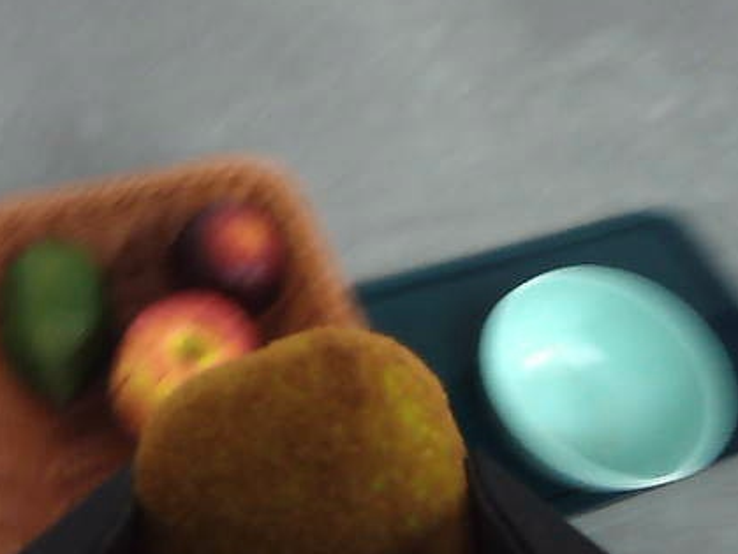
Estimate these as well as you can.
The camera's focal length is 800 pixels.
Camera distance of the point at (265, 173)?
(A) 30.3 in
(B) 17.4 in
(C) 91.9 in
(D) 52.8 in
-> B
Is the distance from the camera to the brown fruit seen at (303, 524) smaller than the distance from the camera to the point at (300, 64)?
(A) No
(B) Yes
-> B
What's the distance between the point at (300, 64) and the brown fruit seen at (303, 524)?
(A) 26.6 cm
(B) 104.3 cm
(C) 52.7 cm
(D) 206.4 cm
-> C
